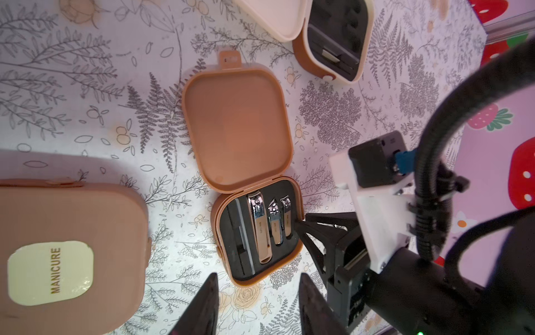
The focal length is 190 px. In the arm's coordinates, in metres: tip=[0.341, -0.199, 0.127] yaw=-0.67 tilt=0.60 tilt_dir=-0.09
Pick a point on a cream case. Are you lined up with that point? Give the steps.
Cream case: pixel (275, 17)
Going straight down, the gripper lands at: (207, 211)
Error right in the image ≈ 0.063 m
Error up in the image ≈ 0.170 m
Image right, in the arm's axes = (cos(yaw), sin(yaw)) = (cos(-0.67), sin(-0.67)) = (0.784, -0.621)
Image up, in the arm's axes = (-sin(yaw), cos(yaw)) = (0.621, 0.784)
Move = error right * image right + error up * image up = 0.063 * (0.784, -0.621) + 0.170 * (0.621, 0.784) = (0.155, 0.094) m
Goal = tip + move = (0.341, -0.199) + (0.155, 0.094) = (0.496, -0.105) m
Length of the move = sqrt(0.155^2 + 0.094^2) = 0.181 m
Lined up (within 0.02 m)? 0.181 >= 0.02, so no
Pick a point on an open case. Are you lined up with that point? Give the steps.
Open case: pixel (237, 127)
Going straight down, the gripper lands at: (207, 211)
Error right in the image ≈ 0.032 m
Error up in the image ≈ 0.077 m
Image right, in the arm's axes = (cos(yaw), sin(yaw)) = (cos(-0.67), sin(-0.67)) = (0.784, -0.621)
Image up, in the arm's axes = (-sin(yaw), cos(yaw)) = (0.621, 0.784)
Move = error right * image right + error up * image up = 0.032 * (0.784, -0.621) + 0.077 * (0.621, 0.784) = (0.073, 0.040) m
Goal = tip + move = (0.341, -0.199) + (0.073, 0.040) = (0.414, -0.159) m
Length of the move = sqrt(0.073^2 + 0.040^2) = 0.083 m
Lined up (within 0.02 m)? 0.083 >= 0.02, so no
